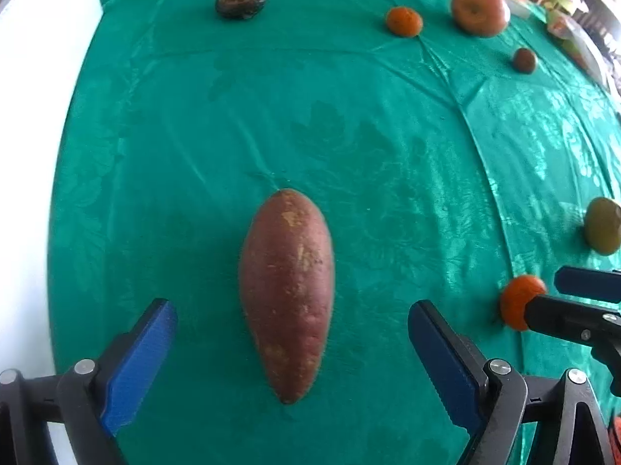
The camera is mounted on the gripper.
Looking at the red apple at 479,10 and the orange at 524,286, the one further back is the red apple.
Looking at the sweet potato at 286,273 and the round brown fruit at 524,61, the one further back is the round brown fruit.
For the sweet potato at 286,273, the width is 0.036 m.
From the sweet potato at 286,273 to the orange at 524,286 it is 0.137 m.
